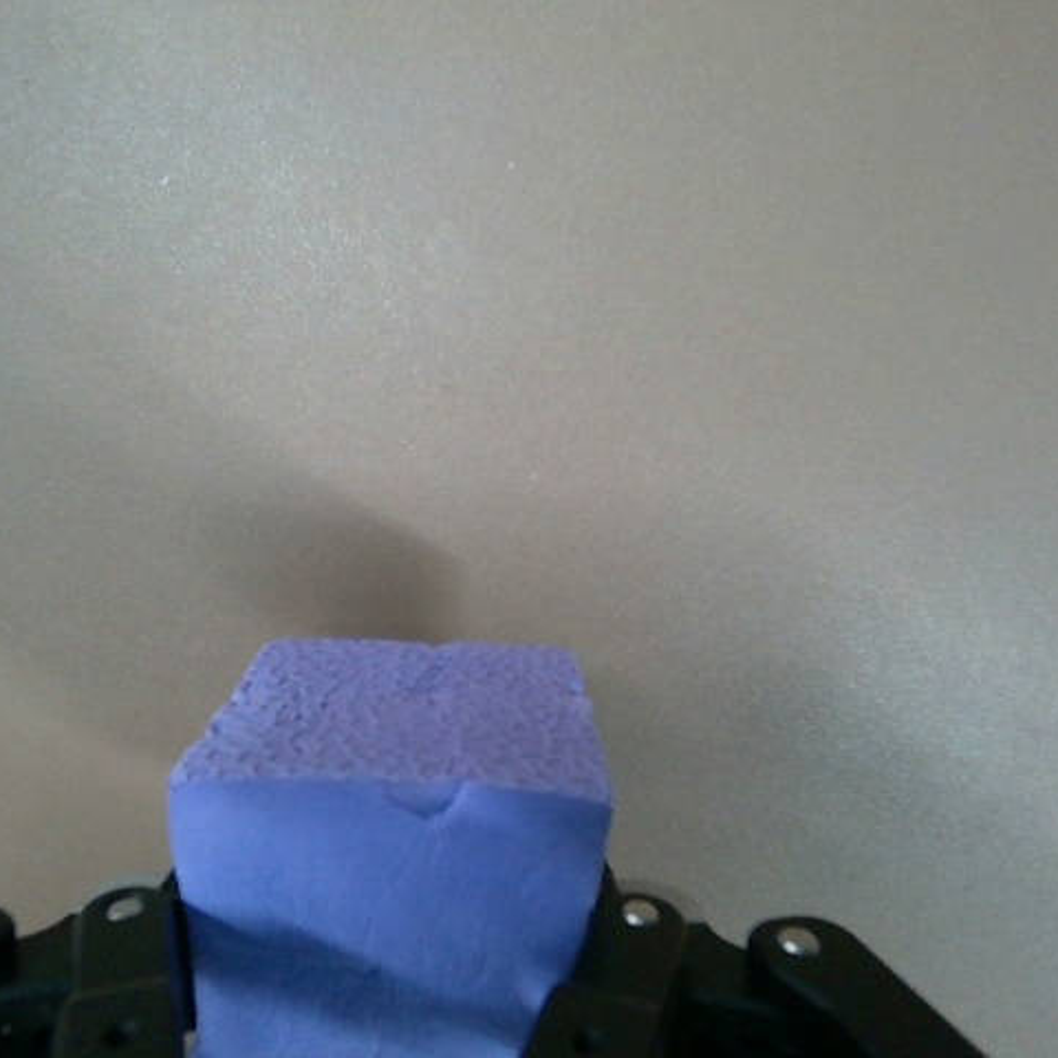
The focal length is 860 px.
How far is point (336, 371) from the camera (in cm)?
19.8
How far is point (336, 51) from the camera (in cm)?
18.8
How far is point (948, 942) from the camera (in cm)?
21.9
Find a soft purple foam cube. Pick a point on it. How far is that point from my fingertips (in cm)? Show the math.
Where the fingertips would meet: at (405, 861), depth ≈ 16.4 cm
Soft purple foam cube: at (391, 810), depth ≈ 11.3 cm
Ahead = object depth - fingertip depth = 11.3 - 16.4 = -5.1 cm
Right of the fingertips ≈ 0.1 cm
Down from the fingertips ≈ -2.6 cm
Straight-line distance = sqrt(ahead^2 + right^2 + down^2) = sqrt((-5.1)^2 + 0.1^2 + (-2.6)^2) = 5.7 cm
